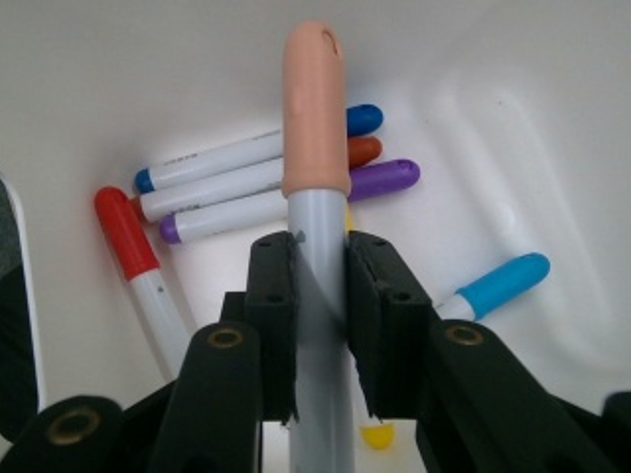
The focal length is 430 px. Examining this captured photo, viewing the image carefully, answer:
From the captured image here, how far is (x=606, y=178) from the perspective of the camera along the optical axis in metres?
0.207

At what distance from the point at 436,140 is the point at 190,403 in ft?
0.722

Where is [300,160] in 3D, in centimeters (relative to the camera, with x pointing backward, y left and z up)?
(-10.5, 0.4, 1.9)

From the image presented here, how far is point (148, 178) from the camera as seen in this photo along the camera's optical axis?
215 millimetres

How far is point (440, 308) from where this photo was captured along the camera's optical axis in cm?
21.6

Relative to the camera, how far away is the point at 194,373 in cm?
6.1

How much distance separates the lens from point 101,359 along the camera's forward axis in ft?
0.538

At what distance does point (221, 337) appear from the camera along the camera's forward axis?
0.071 metres

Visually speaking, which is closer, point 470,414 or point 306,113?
point 470,414

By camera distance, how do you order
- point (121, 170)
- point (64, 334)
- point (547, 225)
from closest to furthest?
point (64, 334), point (121, 170), point (547, 225)

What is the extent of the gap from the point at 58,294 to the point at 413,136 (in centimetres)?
19.2

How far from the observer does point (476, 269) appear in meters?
0.230

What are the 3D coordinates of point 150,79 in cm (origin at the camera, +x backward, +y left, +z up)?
(-17.5, 6.9, 6.6)

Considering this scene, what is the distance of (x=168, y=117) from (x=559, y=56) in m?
0.183

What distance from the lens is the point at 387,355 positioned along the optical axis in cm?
7.7

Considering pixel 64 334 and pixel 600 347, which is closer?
pixel 64 334

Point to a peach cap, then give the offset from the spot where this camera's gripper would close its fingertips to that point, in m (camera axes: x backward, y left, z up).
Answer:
(316, 148), offset (0.009, 0.000, 0.028)

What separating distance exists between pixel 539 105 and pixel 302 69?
0.545 feet
